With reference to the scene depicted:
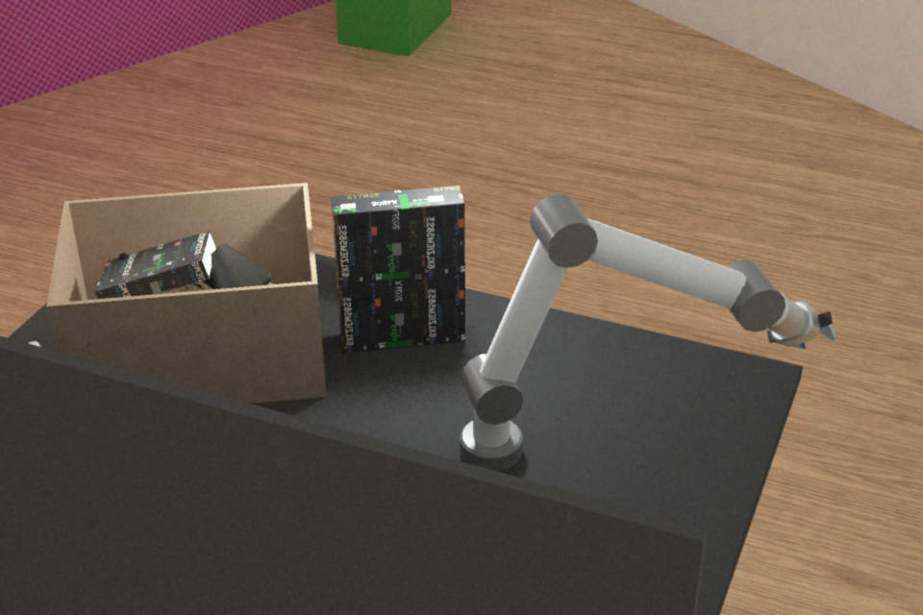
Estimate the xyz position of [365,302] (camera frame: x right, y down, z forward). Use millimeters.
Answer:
(-156, -9, 2294)

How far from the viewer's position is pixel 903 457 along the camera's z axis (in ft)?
11.397

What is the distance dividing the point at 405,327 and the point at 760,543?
1298 mm

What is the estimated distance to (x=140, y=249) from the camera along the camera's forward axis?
239.1cm

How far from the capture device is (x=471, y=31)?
215.93 inches

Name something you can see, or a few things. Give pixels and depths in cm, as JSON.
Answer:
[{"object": "phone", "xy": [235, 270], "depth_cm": 222.2}, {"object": "box", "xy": [400, 268], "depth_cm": 226.7}]

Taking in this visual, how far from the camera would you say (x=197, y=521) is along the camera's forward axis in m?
1.781

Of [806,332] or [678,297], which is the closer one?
[806,332]

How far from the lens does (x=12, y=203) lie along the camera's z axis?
14.649ft

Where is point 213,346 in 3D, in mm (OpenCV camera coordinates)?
(-381, 60, 2170)

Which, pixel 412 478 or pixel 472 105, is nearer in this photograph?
pixel 412 478

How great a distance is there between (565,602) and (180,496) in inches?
20.04

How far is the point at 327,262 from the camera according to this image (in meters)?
2.569

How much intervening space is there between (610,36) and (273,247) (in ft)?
10.755

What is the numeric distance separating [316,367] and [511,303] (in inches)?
15.29

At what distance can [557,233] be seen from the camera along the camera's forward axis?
1.897m

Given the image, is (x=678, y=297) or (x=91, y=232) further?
(x=678, y=297)

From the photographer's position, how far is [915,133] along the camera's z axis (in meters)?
4.807
